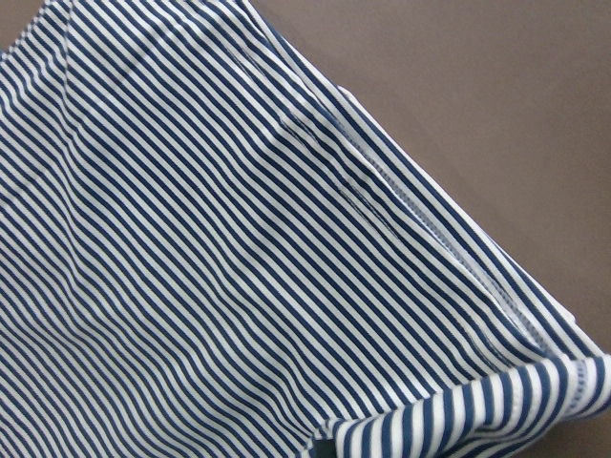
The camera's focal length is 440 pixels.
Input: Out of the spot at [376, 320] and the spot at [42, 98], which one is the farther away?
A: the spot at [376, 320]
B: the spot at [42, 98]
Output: B
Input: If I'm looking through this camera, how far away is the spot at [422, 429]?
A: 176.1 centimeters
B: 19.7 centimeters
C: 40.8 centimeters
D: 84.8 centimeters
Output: B
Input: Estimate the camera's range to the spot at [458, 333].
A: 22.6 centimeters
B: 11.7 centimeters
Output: A
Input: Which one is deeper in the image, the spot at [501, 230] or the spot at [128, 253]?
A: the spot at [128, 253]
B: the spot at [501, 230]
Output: A
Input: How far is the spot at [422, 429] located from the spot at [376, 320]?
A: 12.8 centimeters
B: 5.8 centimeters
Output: B
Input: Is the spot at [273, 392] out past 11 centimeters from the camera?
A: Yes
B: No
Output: A
